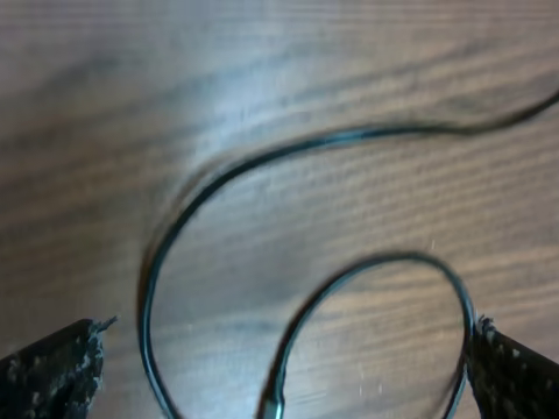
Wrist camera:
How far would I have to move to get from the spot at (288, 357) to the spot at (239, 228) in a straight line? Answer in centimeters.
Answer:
Roughly 7.4 cm.
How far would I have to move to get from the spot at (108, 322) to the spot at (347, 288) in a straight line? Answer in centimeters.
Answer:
Roughly 11.5 cm.
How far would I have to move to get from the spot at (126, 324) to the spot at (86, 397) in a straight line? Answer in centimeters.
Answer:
Roughly 8.3 cm.
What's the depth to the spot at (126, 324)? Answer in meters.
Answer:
I'd say 0.170 m.
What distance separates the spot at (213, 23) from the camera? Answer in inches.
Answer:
Estimated at 6.3 in.
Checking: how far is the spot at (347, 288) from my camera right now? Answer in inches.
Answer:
I'd say 7.8 in.
